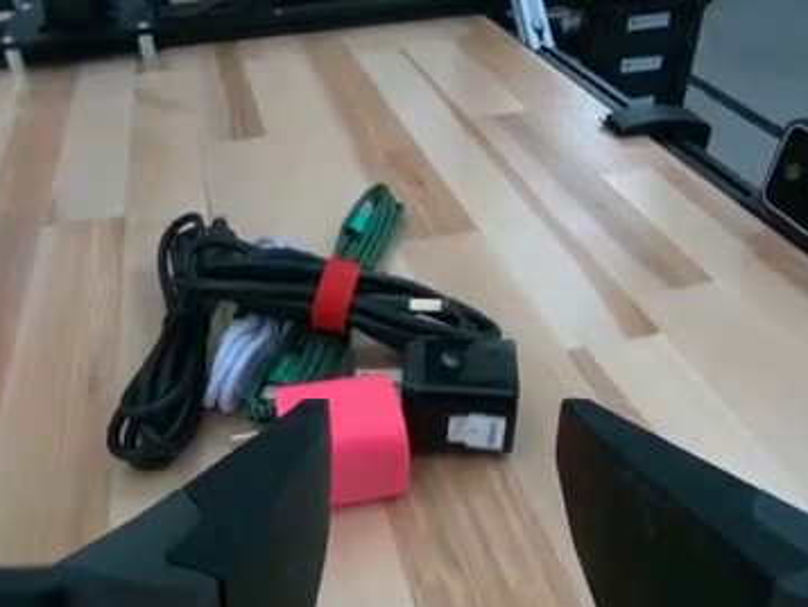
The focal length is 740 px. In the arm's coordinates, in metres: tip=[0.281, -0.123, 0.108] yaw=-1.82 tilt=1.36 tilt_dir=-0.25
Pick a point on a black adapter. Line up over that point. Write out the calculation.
Black adapter: pixel (462, 395)
Where the gripper would land: below the picture
Gap right in the picture ~ 0.014 m
Gap up in the picture ~ 0.106 m
Picture right, in the arm's axes = (cos(yaw), sin(yaw)) = (cos(-1.82), sin(-1.82)) = (-0.247, -0.969)
Picture up, in the arm's axes = (-sin(yaw), cos(yaw)) = (0.969, -0.247)
Move = gap right * picture right + gap up * picture up = 0.014 * (-0.247, -0.969) + 0.106 * (0.969, -0.247) = (0.099, -0.040) m
Goal = tip + move = (0.281, -0.123) + (0.099, -0.040) = (0.380, -0.163) m
Distance to move = sqrt(0.099**2 + (-0.040)**2) = 0.107 m
Lined up before moving (within 0.02 m)? 0.107 >= 0.02, so no
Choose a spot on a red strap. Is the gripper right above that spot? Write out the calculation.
Red strap: pixel (331, 297)
Where the gripper would land: below the picture
Gap right in the picture ~ -0.031 m
Gap up in the picture ~ 0.154 m
Picture right, in the arm's axes = (cos(yaw), sin(yaw)) = (cos(-1.82), sin(-1.82)) = (-0.247, -0.969)
Picture up, in the arm's axes = (-sin(yaw), cos(yaw)) = (0.969, -0.247)
Move = gap right * picture right + gap up * picture up = -0.031 * (-0.247, -0.969) + 0.154 * (0.969, -0.247) = (0.157, -0.008) m
Goal = tip + move = (0.281, -0.123) + (0.157, -0.008) = (0.438, -0.131) m
Distance to move = sqrt(0.157**2 + (-0.008)**2) = 0.157 m
Lined up (within 0.02 m)? 0.157 >= 0.02, so no
